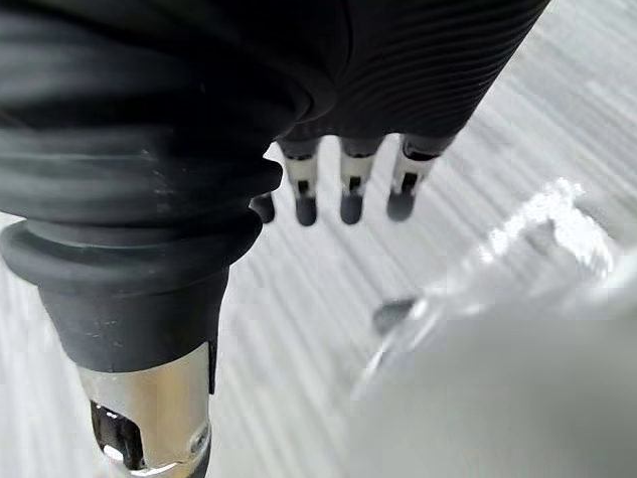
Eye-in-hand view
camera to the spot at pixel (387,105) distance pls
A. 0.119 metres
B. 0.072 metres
B
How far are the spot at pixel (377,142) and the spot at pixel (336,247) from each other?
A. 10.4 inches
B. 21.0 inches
B
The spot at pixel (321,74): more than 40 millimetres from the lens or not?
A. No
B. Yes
B
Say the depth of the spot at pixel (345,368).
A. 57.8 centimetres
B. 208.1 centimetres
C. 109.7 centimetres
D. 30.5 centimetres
A
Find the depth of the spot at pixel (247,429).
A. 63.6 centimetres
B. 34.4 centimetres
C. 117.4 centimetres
A
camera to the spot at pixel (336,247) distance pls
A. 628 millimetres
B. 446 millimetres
A
